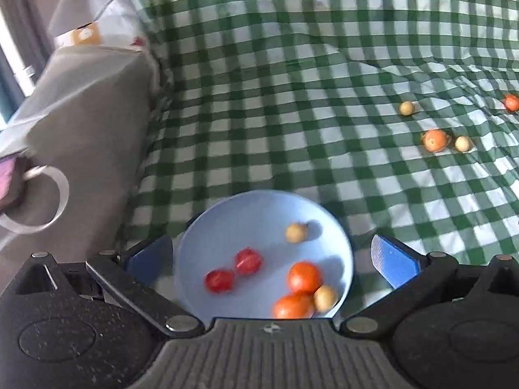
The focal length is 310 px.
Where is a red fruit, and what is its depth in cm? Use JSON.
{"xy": [247, 260], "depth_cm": 32.1}
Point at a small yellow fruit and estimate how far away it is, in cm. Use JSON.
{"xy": [324, 295], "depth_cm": 28.7}
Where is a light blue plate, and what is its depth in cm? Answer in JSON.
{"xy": [254, 219], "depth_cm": 37.8}
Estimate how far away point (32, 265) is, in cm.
7.3
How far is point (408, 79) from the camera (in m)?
0.577
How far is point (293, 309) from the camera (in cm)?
27.6
